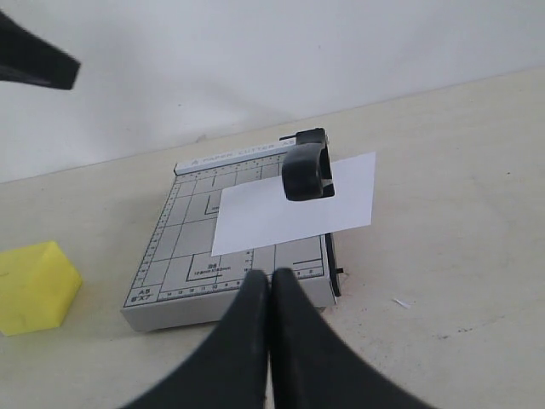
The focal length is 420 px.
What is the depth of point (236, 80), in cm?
61.1
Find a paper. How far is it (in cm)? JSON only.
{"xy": [256, 217], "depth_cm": 40.8}
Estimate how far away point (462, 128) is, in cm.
51.3
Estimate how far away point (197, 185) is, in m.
0.487
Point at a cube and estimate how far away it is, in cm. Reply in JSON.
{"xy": [40, 281], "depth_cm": 40.3}
